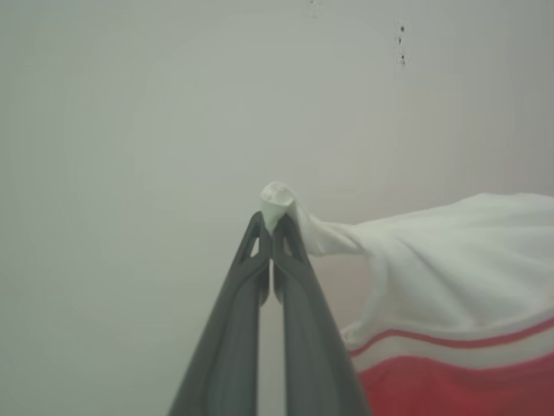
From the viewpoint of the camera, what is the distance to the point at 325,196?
0.32 m

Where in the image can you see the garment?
(490, 278)

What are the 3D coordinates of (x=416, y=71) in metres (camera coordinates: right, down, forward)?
(0.209, -0.205, 0.408)

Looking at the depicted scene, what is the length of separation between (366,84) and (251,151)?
19.7cm

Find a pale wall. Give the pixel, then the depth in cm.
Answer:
[86, 145], 38.9 cm

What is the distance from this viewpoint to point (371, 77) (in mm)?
408

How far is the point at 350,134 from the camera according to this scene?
0.40 metres

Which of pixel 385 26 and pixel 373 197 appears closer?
pixel 373 197

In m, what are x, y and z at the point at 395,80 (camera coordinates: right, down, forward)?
(0.176, -0.190, 0.407)

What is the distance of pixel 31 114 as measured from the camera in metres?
0.37

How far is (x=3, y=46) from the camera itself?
35.5cm

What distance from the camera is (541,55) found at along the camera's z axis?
0.40m

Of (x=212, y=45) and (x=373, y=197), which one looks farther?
(x=212, y=45)

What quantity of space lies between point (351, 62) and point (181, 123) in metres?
0.27

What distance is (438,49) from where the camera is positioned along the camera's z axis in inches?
16.10

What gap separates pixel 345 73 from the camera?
407 mm

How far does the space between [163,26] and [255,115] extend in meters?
0.18

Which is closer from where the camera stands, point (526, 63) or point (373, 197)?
point (373, 197)

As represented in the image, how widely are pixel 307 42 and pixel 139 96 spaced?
25.3 centimetres
